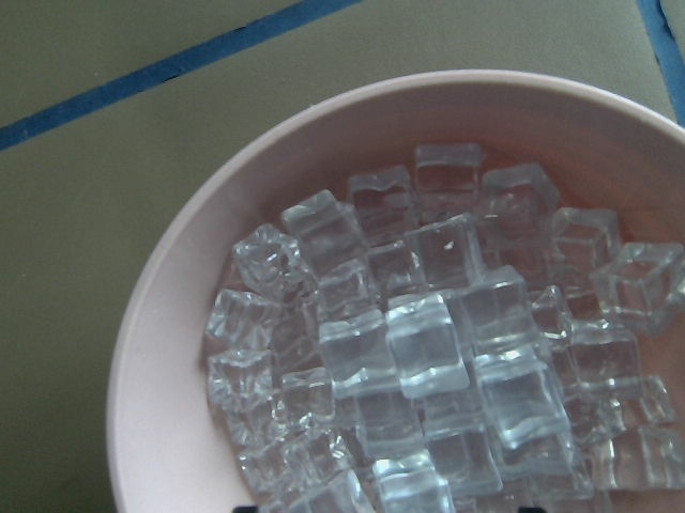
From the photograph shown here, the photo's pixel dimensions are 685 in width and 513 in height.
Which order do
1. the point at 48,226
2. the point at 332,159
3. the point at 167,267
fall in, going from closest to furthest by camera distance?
the point at 167,267
the point at 332,159
the point at 48,226

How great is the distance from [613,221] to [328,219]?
100 mm

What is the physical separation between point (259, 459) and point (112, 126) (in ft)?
0.551

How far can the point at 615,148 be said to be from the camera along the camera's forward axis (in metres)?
0.142

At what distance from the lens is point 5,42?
0.239 m

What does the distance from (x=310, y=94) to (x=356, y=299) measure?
106 mm

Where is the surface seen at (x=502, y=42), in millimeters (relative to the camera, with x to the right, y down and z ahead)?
(71, -96, 222)

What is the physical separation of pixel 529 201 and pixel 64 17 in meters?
0.229

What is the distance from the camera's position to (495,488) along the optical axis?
0.570 ft

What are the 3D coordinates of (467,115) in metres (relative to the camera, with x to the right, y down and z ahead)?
(0.037, -0.042, 0.148)

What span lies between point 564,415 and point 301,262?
102 millimetres

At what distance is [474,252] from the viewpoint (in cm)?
17.7

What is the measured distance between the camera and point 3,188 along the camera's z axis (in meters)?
0.244

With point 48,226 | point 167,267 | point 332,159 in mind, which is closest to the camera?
point 167,267

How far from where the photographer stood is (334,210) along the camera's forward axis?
0.176 metres

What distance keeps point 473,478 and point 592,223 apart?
0.324ft

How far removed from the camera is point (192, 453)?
6.89 inches

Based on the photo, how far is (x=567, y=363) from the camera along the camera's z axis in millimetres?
173

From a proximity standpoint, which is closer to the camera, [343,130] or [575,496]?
[343,130]

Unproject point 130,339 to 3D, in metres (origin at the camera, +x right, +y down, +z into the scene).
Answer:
(-0.061, 0.024, 0.140)

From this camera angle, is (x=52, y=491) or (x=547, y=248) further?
(x=52, y=491)

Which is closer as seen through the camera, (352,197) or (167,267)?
(167,267)

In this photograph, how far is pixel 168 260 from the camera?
0.140 metres
